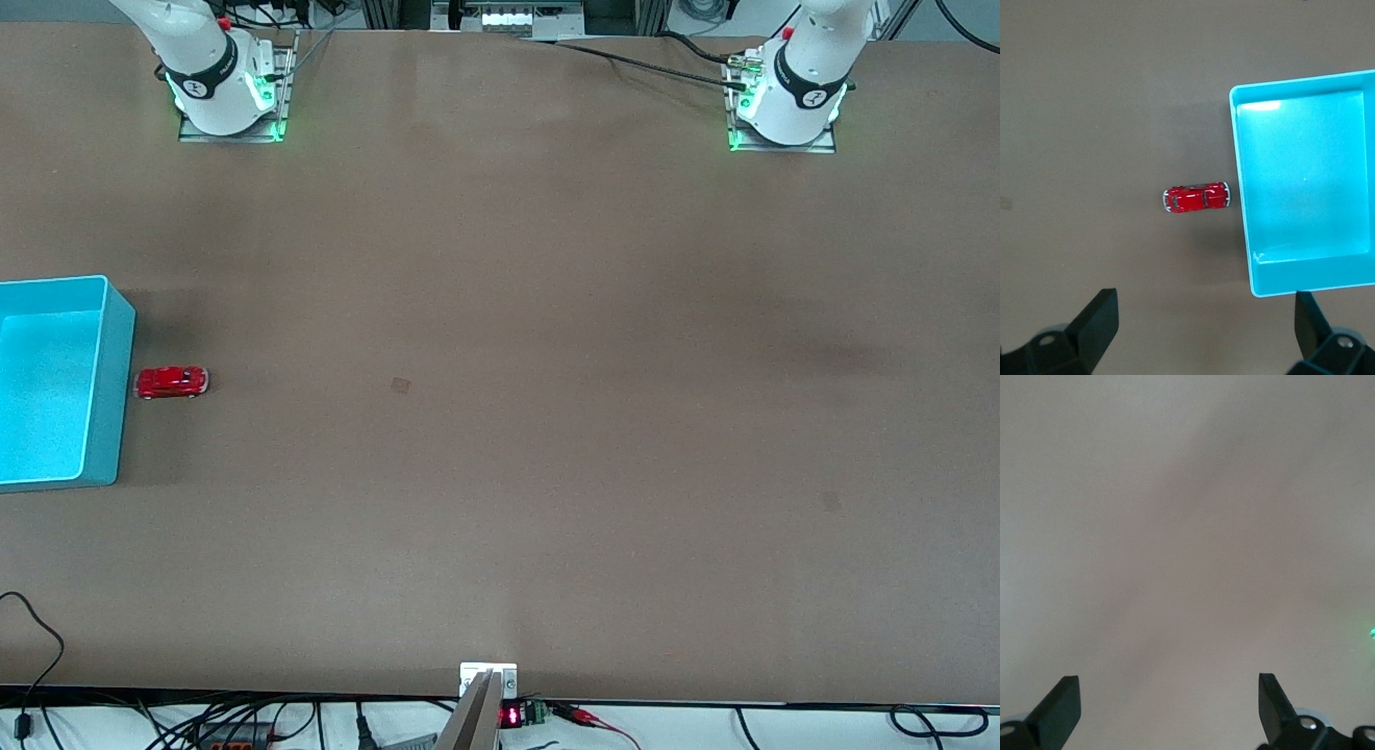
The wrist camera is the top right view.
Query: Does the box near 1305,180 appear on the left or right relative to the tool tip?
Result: Right
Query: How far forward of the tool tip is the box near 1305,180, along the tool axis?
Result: 37.8 centimeters
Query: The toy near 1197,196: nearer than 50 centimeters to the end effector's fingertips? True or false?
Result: True
